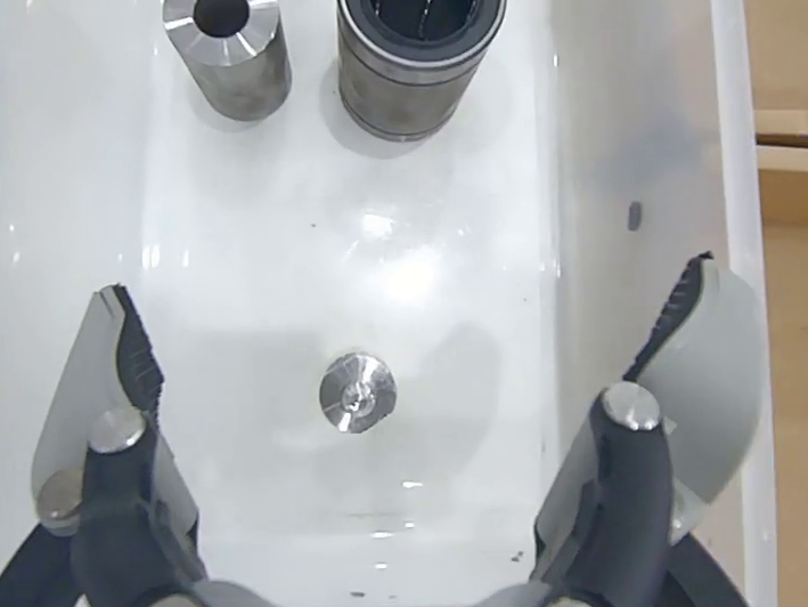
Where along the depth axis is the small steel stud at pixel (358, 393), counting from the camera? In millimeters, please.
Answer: 169 millimeters from the camera.
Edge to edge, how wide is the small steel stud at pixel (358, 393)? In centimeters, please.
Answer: 2.5 centimeters, roughly.
